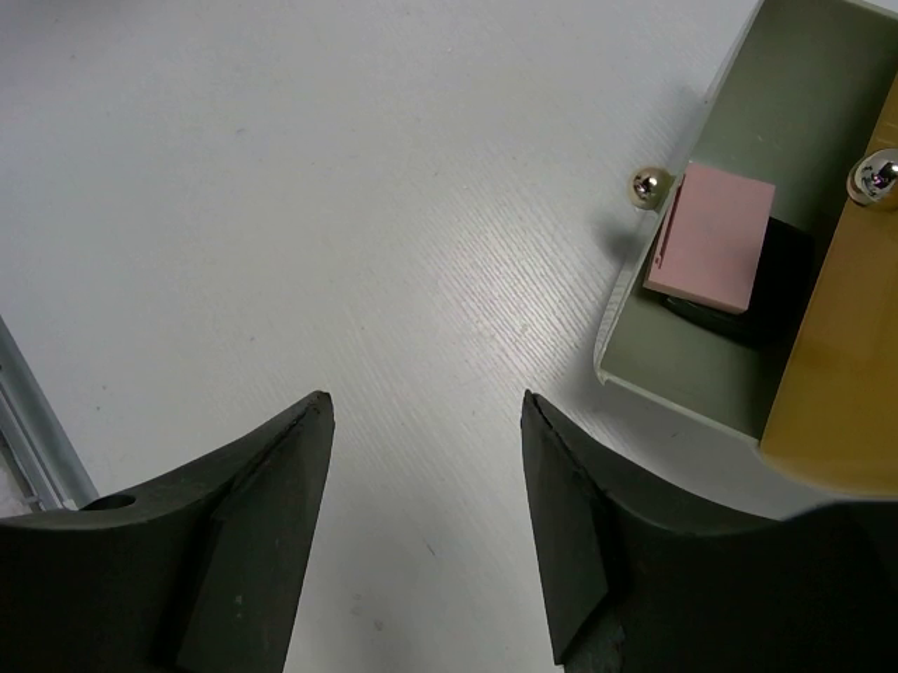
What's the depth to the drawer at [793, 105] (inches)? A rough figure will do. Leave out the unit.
11

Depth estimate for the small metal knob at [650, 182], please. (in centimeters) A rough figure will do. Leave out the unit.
28

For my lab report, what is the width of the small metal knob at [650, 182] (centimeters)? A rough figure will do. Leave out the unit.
2

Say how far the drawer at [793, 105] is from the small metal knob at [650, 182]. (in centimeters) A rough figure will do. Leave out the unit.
9

